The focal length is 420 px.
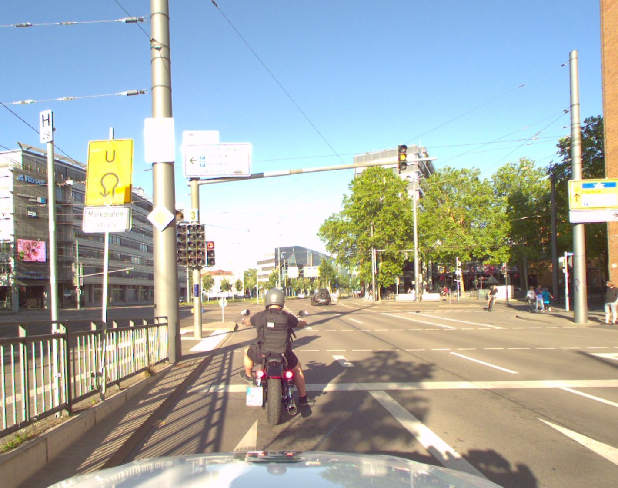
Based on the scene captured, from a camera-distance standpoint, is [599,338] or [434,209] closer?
[599,338]

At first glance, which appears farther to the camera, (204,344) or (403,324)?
(403,324)

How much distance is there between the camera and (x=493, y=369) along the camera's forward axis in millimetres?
8280

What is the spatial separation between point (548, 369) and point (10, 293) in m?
71.7

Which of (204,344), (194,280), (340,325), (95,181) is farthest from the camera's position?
(340,325)

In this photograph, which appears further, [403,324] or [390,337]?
[403,324]

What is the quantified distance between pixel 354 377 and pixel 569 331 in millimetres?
12249

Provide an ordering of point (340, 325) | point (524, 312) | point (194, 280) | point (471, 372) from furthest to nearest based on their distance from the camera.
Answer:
point (524, 312) → point (340, 325) → point (194, 280) → point (471, 372)

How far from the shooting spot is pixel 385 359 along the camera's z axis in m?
9.57

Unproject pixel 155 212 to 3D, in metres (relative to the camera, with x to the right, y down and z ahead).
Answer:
(-3.26, -0.64, 8.65)

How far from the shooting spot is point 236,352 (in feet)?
34.0

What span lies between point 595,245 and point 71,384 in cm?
4137

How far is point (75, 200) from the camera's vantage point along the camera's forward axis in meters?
5.09

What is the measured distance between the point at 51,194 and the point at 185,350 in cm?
729

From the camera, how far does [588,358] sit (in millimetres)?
9871

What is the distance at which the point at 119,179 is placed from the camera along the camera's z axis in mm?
5356

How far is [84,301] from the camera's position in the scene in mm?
72899

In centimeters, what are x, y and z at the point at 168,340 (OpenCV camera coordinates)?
(-290, 193, 814)

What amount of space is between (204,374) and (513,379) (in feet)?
17.8

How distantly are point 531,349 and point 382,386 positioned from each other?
6.36 m

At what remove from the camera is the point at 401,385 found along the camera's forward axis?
689cm

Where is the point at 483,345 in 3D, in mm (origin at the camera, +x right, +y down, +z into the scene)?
(4690, 2804, 11923)

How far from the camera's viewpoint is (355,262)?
6514 cm
